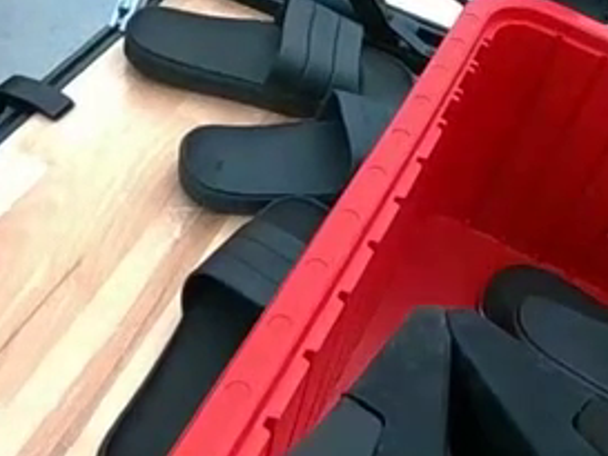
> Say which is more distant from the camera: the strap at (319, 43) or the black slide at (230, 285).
the strap
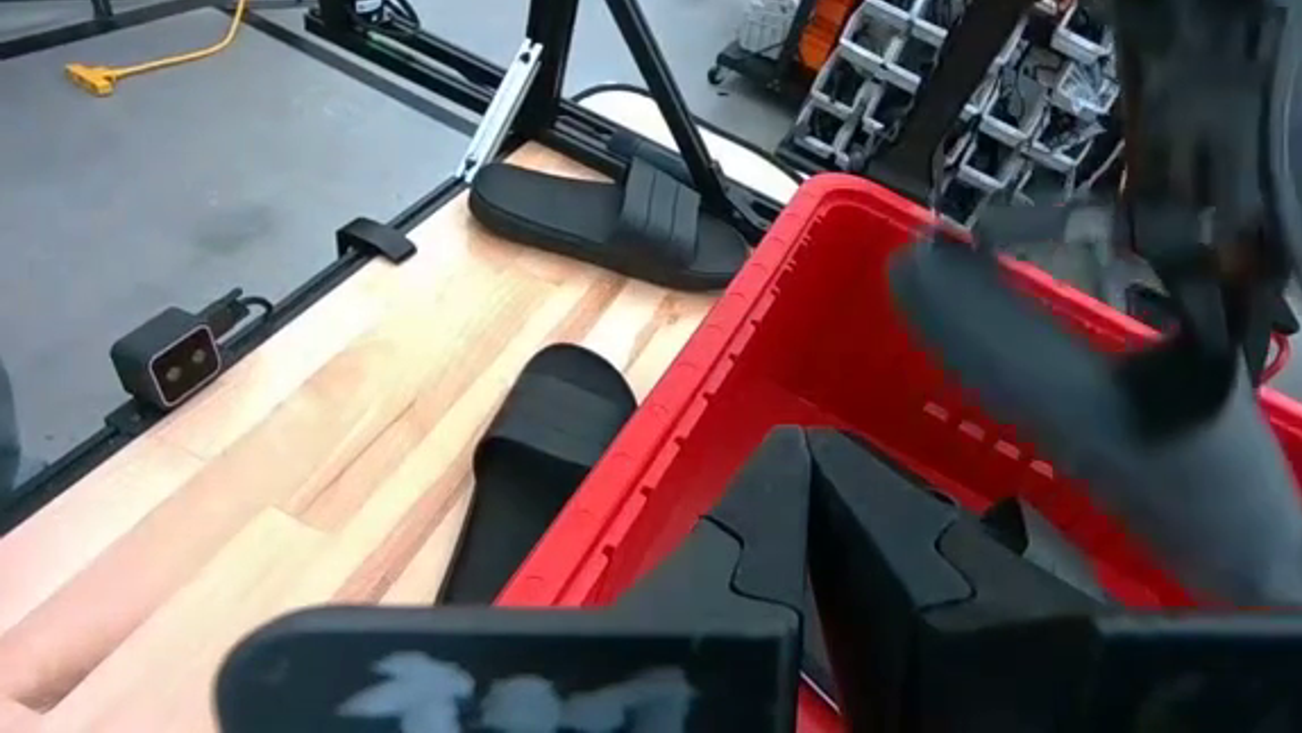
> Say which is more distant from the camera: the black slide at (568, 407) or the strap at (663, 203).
the strap
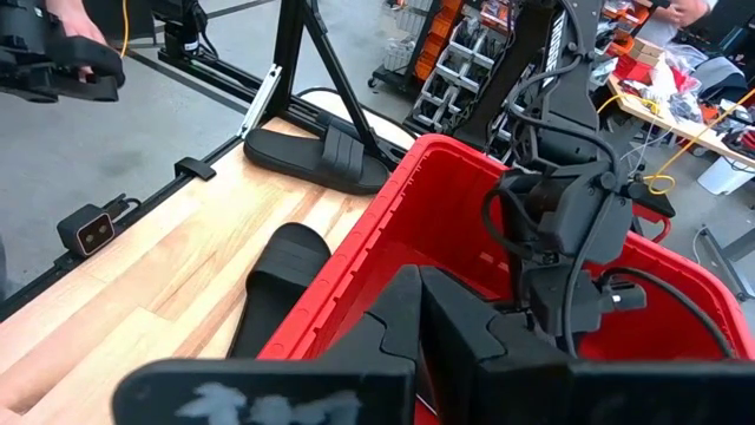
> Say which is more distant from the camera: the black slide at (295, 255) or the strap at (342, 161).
the strap
